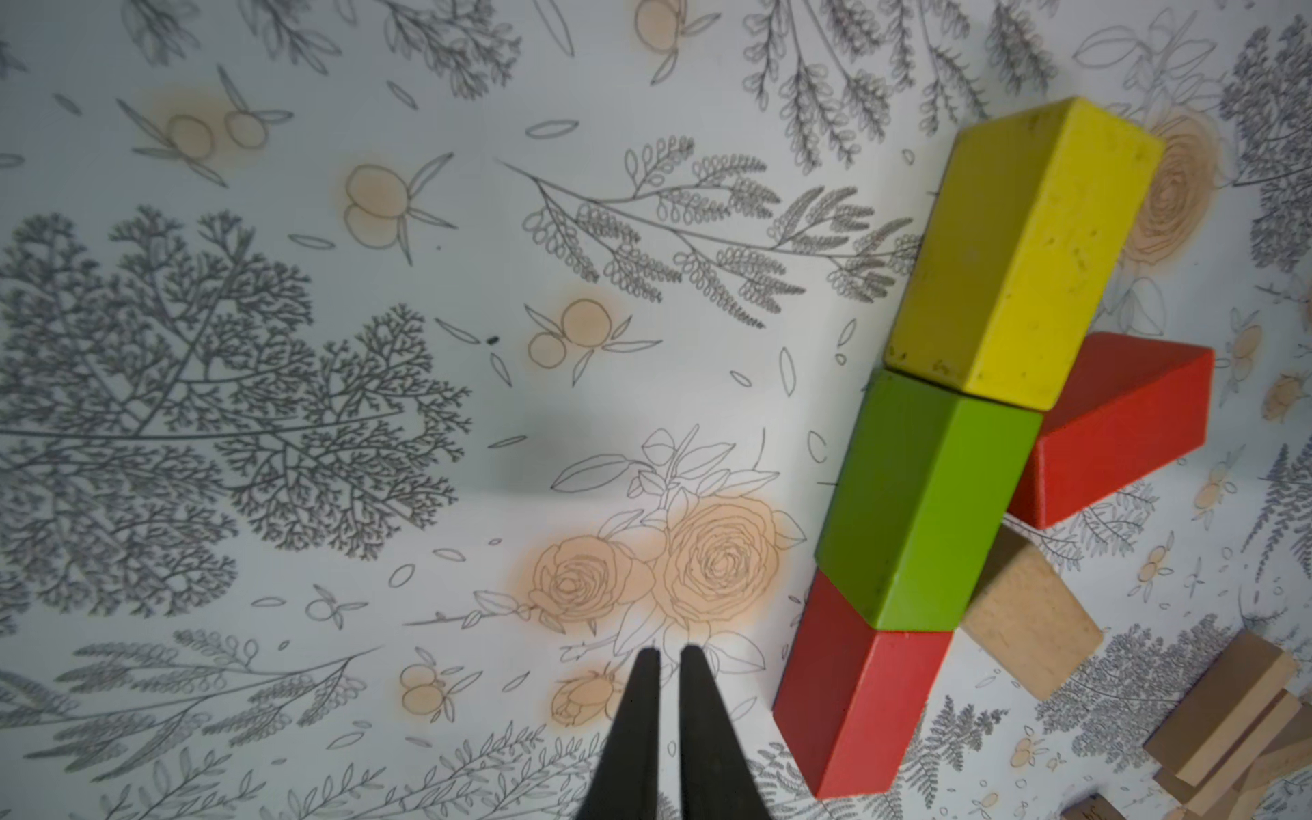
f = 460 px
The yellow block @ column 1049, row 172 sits 9.6 cm from the camera.
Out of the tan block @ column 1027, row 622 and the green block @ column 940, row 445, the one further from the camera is the tan block.
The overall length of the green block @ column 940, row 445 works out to 6.0 cm.
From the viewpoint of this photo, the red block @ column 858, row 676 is 12.7 cm away.
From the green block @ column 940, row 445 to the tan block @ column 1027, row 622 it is 7.2 cm.
